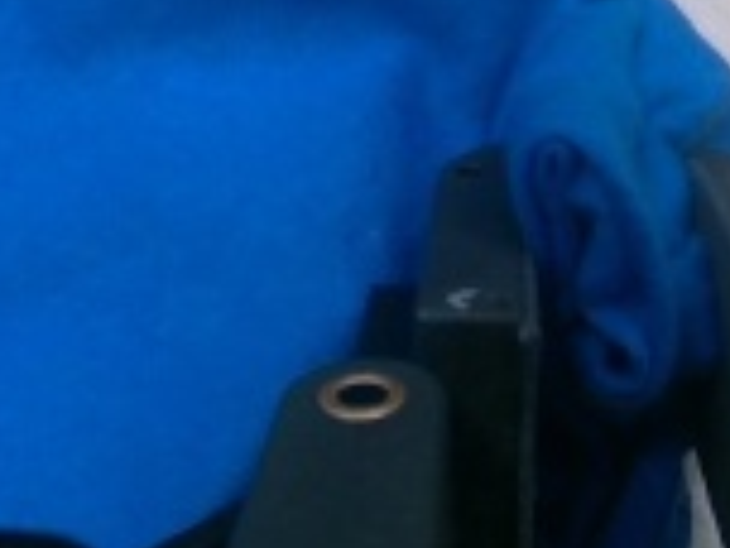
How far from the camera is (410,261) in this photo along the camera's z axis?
100mm

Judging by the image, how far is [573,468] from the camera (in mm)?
87

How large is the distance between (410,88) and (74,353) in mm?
41

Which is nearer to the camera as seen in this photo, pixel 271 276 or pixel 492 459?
pixel 492 459

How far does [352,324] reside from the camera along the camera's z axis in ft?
0.318

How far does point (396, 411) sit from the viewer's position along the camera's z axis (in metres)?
0.066

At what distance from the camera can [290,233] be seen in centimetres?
10.0

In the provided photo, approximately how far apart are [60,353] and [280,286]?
20 mm

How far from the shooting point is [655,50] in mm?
95

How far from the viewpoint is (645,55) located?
0.094 metres

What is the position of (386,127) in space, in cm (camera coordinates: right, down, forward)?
(0.2, -1.5, 10.6)

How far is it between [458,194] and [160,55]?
0.041m

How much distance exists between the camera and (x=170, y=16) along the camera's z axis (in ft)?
0.372

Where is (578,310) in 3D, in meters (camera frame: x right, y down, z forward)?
(0.017, 0.003, 0.083)

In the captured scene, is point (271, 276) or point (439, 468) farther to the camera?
point (271, 276)

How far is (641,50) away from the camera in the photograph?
0.095 meters

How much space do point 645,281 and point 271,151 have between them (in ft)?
0.134

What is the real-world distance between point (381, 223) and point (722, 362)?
0.036m

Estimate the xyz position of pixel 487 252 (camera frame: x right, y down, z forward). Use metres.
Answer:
(0.010, -0.002, 0.080)

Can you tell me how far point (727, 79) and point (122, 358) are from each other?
0.199 ft
